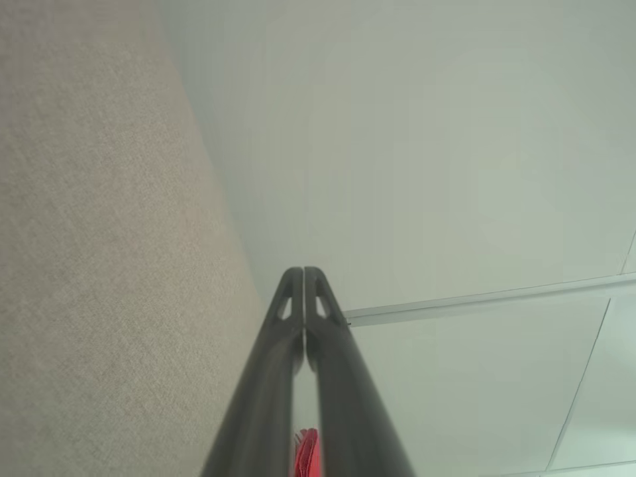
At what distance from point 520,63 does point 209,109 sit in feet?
1.99

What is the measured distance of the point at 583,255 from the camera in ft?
2.80

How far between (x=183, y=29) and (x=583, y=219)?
98.2cm

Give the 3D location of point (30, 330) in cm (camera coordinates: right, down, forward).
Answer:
(-13.0, 4.2, 13.7)

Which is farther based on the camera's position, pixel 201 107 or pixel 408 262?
pixel 408 262

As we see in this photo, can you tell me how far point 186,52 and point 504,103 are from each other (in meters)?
0.62

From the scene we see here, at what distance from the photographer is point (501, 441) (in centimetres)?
118.3

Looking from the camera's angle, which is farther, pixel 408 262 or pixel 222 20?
pixel 408 262

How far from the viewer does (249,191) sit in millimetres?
729

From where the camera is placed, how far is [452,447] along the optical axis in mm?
1297

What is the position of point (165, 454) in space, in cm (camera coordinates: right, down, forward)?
(-10.5, 14.9, 21.1)

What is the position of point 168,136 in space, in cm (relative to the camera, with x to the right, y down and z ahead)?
(-14.0, -9.6, 30.3)

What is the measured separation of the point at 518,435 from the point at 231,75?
1492mm

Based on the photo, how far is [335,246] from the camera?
81.2 centimetres

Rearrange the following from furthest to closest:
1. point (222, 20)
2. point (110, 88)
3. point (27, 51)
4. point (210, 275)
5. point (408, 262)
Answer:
point (408, 262), point (222, 20), point (210, 275), point (110, 88), point (27, 51)

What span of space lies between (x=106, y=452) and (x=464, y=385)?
119.6 centimetres

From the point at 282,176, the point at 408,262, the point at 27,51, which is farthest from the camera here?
the point at 408,262

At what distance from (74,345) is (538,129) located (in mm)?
840

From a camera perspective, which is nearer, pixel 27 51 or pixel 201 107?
pixel 27 51

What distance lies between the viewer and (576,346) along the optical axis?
103.3cm

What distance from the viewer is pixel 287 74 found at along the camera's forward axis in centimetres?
62.0

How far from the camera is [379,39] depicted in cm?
59.8

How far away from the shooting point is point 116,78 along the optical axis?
9.18 inches
